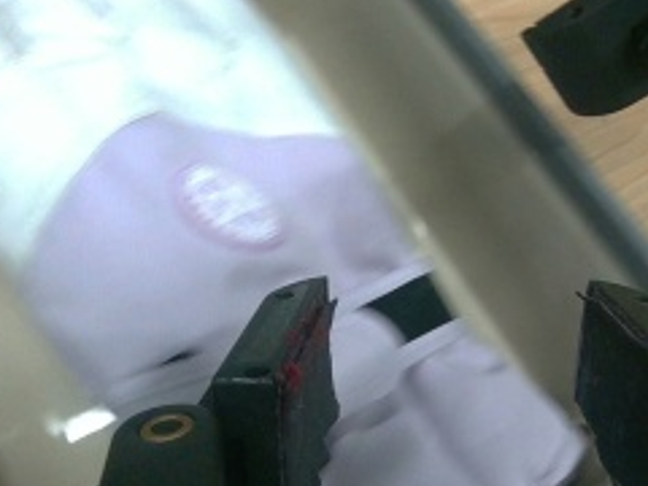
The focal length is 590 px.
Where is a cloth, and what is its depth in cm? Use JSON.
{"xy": [157, 198], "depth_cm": 14.1}
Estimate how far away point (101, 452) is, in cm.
19.6
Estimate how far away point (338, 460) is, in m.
0.144
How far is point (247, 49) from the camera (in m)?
0.182
